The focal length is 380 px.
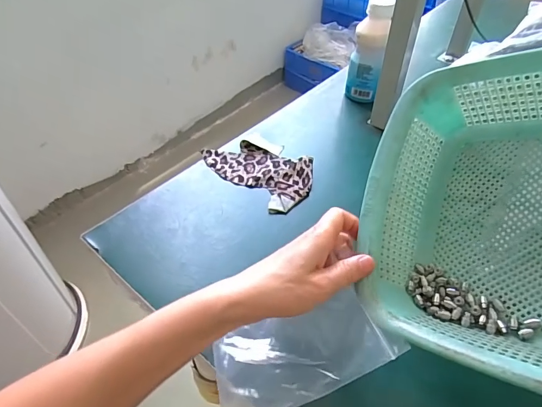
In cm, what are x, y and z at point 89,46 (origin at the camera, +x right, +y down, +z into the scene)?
(-67.1, -58.1, 140.9)

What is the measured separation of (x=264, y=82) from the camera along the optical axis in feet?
6.646

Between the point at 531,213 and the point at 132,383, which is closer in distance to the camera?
the point at 132,383

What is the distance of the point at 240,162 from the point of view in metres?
0.547

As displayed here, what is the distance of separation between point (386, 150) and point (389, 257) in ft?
0.298

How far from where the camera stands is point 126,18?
1.453 meters

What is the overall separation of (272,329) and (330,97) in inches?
18.81

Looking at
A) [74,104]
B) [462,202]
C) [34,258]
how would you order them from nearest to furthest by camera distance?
[462,202] → [34,258] → [74,104]

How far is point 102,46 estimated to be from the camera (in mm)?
1435

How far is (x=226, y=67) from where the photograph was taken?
1795 millimetres

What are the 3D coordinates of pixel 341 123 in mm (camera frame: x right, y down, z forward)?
(116, -132, 626)

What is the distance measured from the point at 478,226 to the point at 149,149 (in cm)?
154.8

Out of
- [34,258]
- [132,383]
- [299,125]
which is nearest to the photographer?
[132,383]

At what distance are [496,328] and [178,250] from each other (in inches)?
12.49

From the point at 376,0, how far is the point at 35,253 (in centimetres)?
94.6

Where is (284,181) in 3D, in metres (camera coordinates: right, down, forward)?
(0.018, -0.029, 0.508)

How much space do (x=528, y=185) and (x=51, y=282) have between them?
3.610 ft

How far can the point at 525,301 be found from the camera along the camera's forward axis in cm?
29.4

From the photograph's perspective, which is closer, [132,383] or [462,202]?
[132,383]

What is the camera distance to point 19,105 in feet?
4.157

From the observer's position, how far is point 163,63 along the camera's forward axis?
1.592 meters

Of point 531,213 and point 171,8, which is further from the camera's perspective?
point 171,8

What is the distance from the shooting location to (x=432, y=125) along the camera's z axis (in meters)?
0.347
